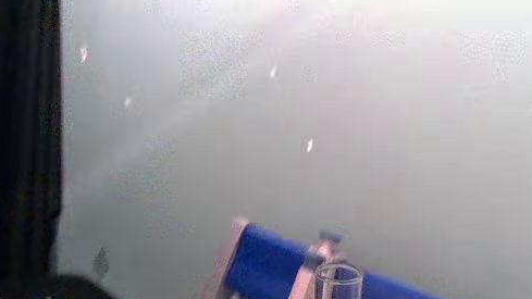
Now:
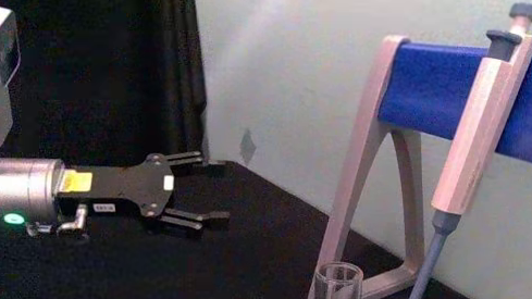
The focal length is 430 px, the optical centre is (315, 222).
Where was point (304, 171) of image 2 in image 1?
[157, 298]
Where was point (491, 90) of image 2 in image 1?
[306, 292]
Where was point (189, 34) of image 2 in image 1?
[49, 146]
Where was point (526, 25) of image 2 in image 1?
[330, 246]
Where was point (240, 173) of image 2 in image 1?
[89, 292]
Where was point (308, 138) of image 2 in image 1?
[164, 268]
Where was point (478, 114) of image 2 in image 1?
out of view
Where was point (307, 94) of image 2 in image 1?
[166, 228]
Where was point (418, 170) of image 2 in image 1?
out of view
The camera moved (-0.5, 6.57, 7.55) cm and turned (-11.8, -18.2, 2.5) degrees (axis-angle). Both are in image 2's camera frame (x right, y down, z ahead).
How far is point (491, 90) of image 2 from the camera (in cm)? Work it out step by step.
Same point in image 1: (306, 292)
Lens distortion: small
With the camera's turn undone = (306, 292) rotated by (11.8, 18.2, -2.5) degrees = (447, 200)
Shift in y = 200 − 90 = 110 px
Pixels from centre = 200 − 222 = -22 px
Depth = (focal length × move down − pixels from centre × move ahead) / shift = (430 × 6.57 − (-22) × 7.55) / 110 = (2825.1 − (-166.1)) / 110 = 2991.2 / 110 = 27.2 cm
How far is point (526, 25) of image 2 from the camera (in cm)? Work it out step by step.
Same point in image 1: (330, 246)
Lens distortion: small
With the camera's turn undone = (330, 246) rotated by (11.8, 18.2, -2.5) degrees = (474, 151)
Shift in y = 151 − 25 = 126 px
Pixels from centre = 151 − 222 = -71 px
Depth = (focal length × move down − pixels from centre × move ahead) / shift = (430 × 6.57 − (-71) × 7.55) / 126 = (2825.1 − (-536.05)) / 126 = 3361.15 / 126 = 26.7 cm
